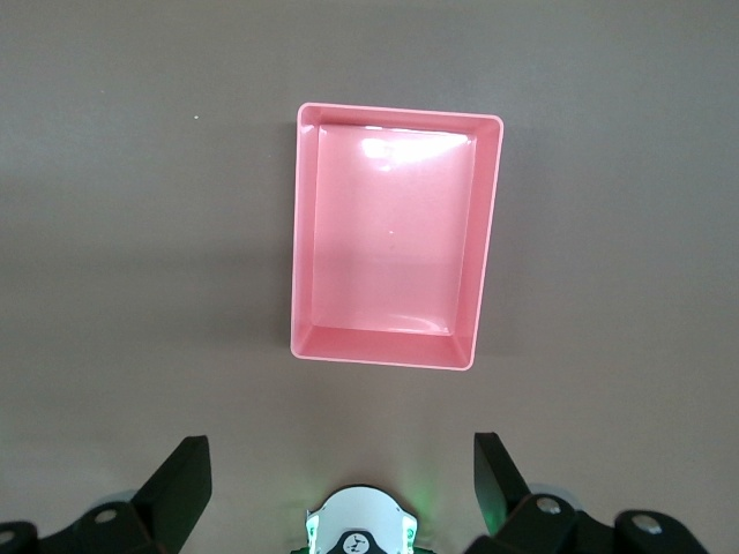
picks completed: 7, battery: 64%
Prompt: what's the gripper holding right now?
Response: nothing

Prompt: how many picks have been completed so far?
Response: 7 picks have been completed so far.

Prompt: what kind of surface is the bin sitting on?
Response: a plain grey surface

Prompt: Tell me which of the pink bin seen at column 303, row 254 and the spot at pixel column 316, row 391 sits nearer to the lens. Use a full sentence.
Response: Of the pink bin seen at column 303, row 254 and the spot at pixel column 316, row 391, the lower depth value goes to the pink bin seen at column 303, row 254.

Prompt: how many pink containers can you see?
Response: there's just one pink container.

